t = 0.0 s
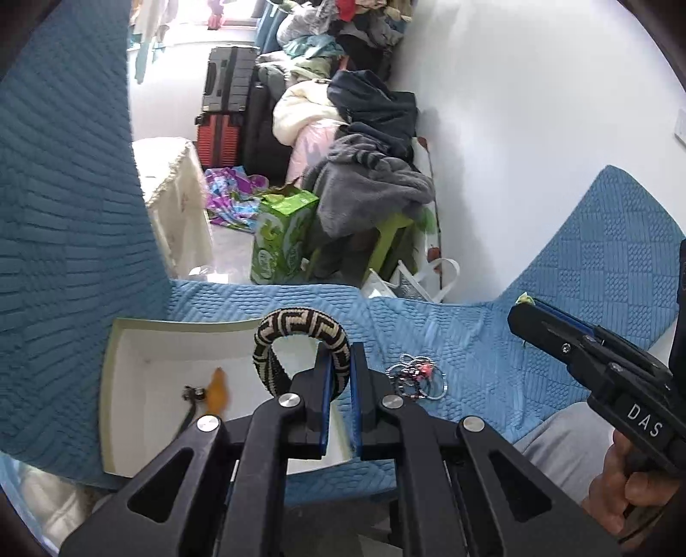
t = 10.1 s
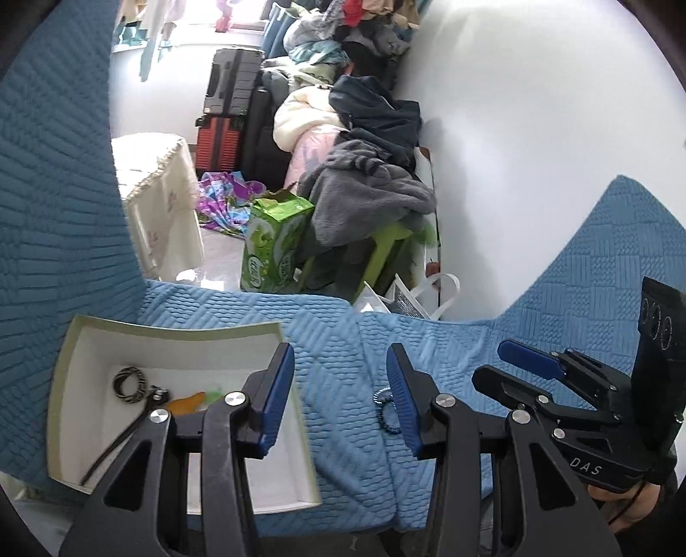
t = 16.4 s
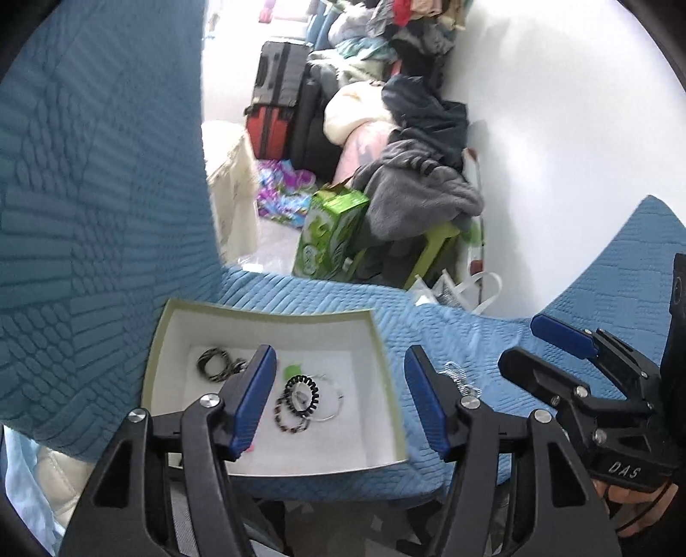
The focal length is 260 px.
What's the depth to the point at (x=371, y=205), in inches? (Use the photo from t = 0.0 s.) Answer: 26.8 inches
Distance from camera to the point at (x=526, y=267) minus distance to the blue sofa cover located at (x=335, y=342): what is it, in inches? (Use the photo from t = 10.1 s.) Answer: 6.6 inches
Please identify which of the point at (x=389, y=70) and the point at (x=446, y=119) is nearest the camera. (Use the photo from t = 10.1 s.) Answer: The point at (x=446, y=119)
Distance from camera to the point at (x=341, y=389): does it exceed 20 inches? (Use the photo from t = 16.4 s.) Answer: No
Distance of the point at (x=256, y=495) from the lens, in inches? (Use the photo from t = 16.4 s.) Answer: 8.6 inches
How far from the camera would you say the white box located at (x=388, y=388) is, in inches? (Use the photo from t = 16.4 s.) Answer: 10.0 inches
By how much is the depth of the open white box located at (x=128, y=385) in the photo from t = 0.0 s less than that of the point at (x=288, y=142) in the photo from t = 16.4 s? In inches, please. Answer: 43.4 inches
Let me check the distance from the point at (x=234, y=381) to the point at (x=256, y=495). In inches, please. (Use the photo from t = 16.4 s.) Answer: 9.8 inches
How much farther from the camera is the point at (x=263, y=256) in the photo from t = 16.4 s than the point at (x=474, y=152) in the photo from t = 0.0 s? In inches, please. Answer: 12.2 inches
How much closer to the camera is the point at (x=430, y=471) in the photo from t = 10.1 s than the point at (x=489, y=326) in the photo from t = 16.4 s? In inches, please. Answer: 9.2 inches
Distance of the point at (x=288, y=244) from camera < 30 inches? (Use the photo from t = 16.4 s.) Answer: No
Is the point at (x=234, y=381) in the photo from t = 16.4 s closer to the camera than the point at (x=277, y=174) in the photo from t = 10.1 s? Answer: Yes
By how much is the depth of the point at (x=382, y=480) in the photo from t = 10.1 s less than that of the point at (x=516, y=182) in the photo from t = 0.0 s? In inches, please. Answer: 13.1 inches
